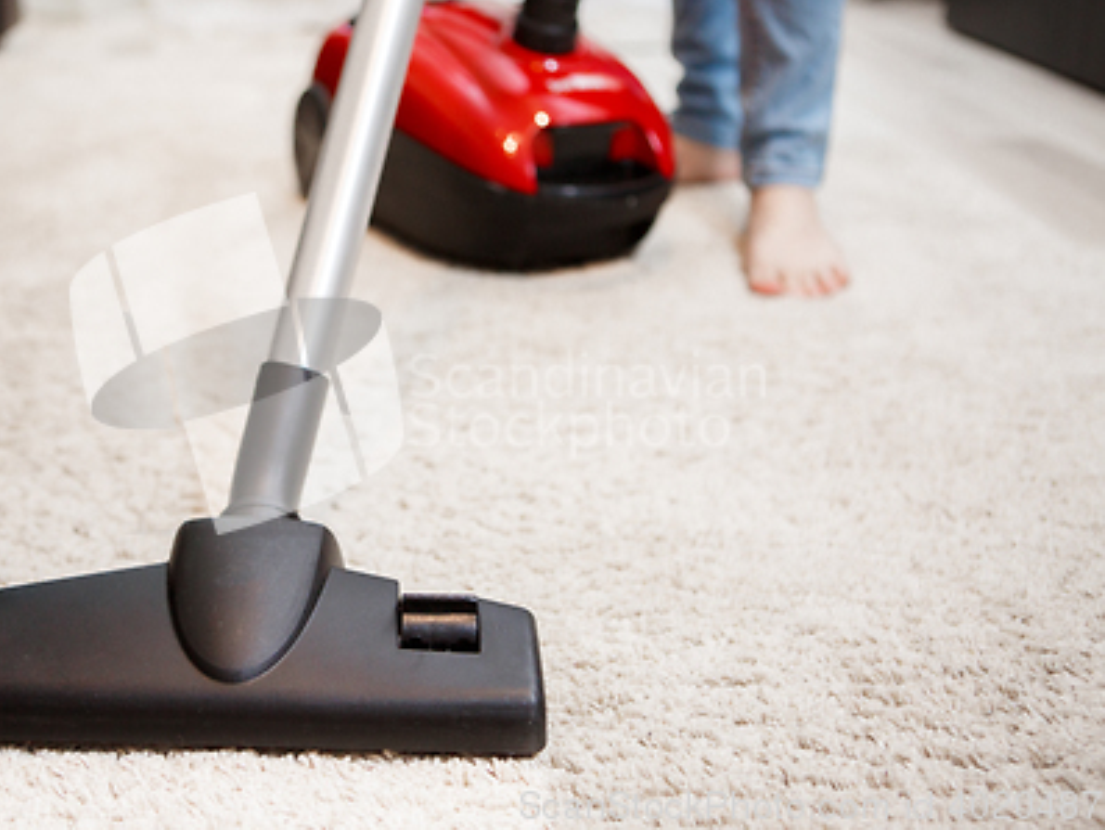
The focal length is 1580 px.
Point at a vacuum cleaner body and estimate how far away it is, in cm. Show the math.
Location: (507, 146)
Opposite edges: (304, 93), (669, 188)
Apparent size = sqrt((669 - 304)**2 + (188 - 93)**2) = 377 px
Actual size ~ 30.1 cm
Distance from the camera = focal length * actual size / apparent size = 1580 * 30.1 / 377 = 126.1 cm
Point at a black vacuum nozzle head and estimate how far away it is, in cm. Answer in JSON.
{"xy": [288, 706], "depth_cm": 79.7}
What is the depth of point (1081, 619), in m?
0.91
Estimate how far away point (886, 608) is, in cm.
91.9
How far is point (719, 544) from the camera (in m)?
0.97
